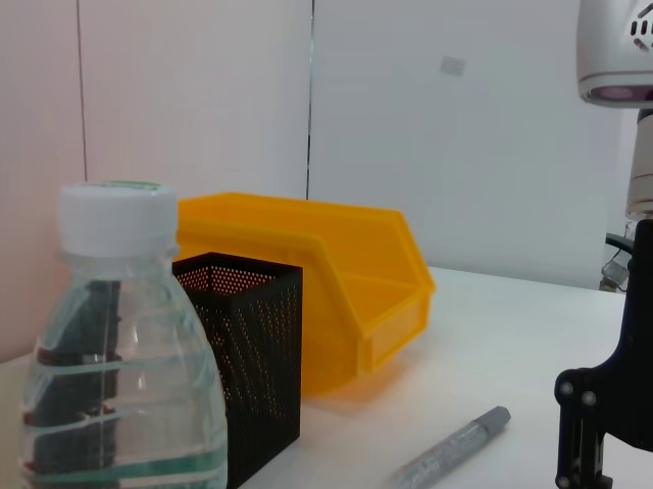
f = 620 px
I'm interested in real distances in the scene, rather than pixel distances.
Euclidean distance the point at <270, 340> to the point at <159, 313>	0.173m
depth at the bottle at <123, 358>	0.167m
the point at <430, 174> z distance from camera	0.824m
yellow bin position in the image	<337, 295>
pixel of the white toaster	no white toaster visible
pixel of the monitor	not in the image
